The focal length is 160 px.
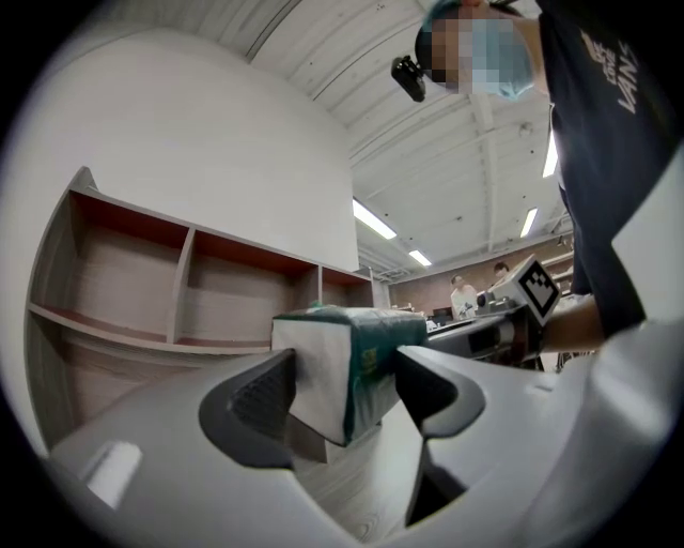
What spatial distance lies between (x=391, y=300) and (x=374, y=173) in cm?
407.8

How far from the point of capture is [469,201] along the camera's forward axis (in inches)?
89.13

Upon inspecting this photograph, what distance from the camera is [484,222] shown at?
8.910 ft

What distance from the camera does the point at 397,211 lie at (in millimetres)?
2571

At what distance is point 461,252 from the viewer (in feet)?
12.837

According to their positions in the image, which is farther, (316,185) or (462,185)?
(462,185)

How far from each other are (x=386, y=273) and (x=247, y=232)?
4.331 m

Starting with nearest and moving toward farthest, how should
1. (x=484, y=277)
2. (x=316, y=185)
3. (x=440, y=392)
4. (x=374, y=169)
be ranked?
(x=440, y=392) → (x=316, y=185) → (x=374, y=169) → (x=484, y=277)

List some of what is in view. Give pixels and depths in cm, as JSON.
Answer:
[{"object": "pack", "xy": [342, 364], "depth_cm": 9.0}]

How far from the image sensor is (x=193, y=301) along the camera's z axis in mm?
291

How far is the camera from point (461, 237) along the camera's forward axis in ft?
10.706

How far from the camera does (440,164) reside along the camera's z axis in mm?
1689

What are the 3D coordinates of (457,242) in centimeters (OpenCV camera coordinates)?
(283.5, -73.1, 347.4)

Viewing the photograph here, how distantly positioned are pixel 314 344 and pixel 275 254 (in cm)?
30.3

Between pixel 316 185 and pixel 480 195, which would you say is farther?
pixel 480 195

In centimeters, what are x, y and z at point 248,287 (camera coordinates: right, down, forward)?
(-26.0, 4.2, 40.2)

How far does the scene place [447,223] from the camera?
111.66 inches

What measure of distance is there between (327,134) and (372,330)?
138.5 centimetres
